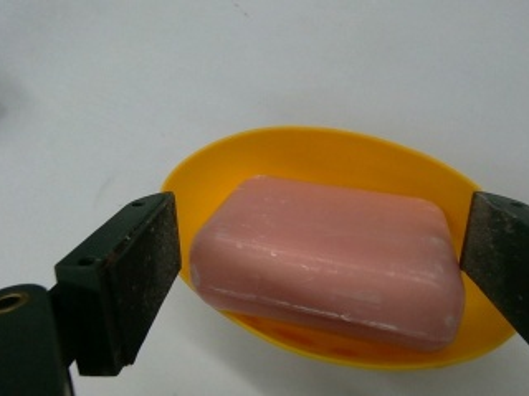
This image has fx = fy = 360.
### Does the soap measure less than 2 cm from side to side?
No.

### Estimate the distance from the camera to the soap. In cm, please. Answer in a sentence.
The camera is separated from the soap by 8.3 cm.

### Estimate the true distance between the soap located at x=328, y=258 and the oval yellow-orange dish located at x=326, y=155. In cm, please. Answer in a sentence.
distance from the soap located at x=328, y=258 to the oval yellow-orange dish located at x=326, y=155 is roughly 6.6 cm

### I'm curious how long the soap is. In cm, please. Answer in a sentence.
The estimated length of the soap is 6.3 cm.

